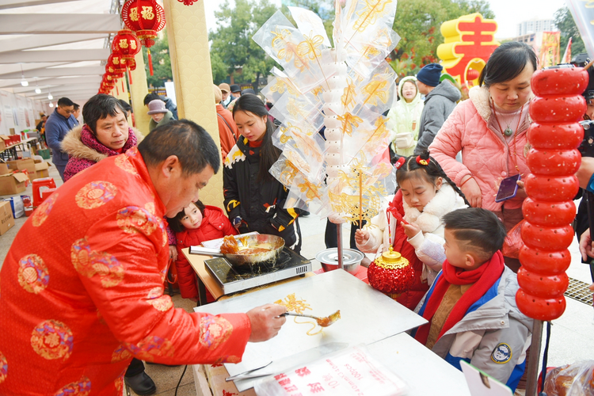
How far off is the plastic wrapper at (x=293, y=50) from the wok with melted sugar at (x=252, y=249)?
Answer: Somewhere around 0.8 m.
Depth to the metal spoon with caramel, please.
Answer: 1.5 m.
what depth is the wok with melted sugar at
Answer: The depth is 2.0 m.
